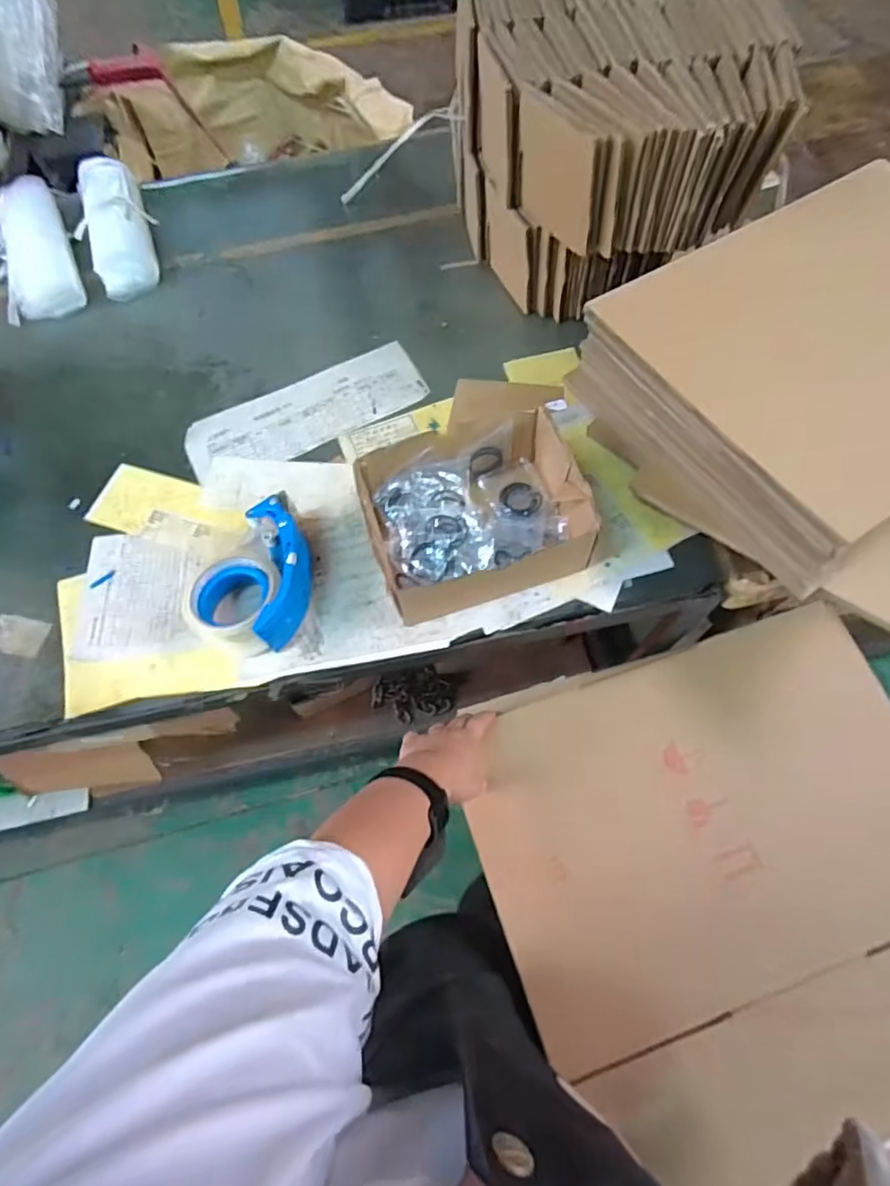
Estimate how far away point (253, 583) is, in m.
0.545
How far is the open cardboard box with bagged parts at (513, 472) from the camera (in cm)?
58.2
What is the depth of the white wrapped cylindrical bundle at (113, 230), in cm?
79.6
